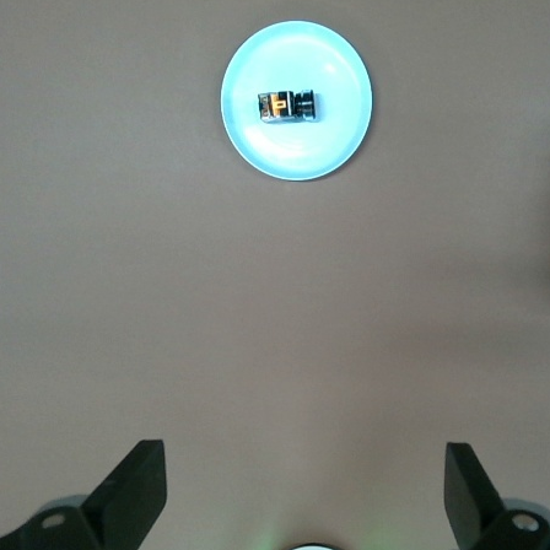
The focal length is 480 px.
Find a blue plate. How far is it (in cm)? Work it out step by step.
Pixel: (291, 55)
Edge pixels: (296, 21), (296, 179)
Apparent span = 179 - 21 = 158 px
Physical span ≈ 18.6 cm
Distance = focal length × physical span / apparent span = 480 × 18.6 / 158 = 56.5 cm
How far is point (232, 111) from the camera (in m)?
0.59
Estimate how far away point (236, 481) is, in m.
0.70
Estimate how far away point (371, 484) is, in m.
0.69
